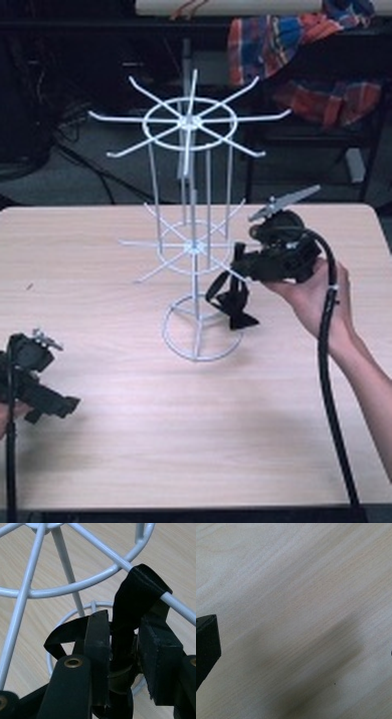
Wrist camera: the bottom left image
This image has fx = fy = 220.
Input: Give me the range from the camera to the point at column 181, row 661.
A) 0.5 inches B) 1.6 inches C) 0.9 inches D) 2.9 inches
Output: D
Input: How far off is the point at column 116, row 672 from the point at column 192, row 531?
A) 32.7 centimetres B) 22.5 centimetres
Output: A
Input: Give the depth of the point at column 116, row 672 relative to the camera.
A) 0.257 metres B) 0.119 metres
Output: B
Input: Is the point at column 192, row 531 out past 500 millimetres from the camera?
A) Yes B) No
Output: B
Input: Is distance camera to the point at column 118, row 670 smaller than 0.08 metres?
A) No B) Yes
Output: A
